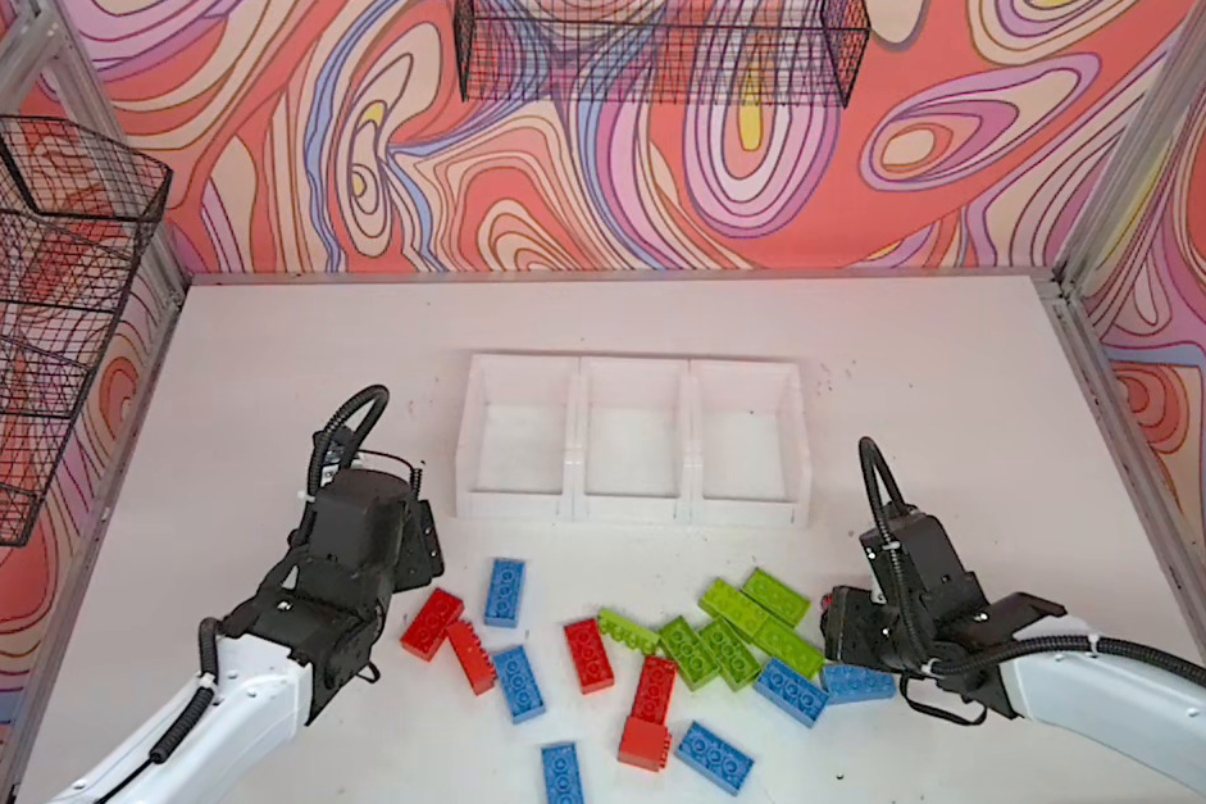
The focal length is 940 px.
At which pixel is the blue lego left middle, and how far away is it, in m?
(524, 696), 0.861 m
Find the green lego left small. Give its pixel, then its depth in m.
(642, 641), 0.896 m
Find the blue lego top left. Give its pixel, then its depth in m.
(506, 582), 0.943 m
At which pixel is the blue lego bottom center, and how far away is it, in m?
(701, 748), 0.835 m
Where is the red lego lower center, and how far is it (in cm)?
(649, 727), 84.2 cm
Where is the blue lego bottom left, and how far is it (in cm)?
(564, 778), 81.8 cm
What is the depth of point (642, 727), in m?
0.845
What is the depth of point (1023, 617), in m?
0.653
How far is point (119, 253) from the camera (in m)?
0.810
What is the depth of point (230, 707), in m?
0.534
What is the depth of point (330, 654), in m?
0.607
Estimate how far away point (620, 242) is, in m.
1.254
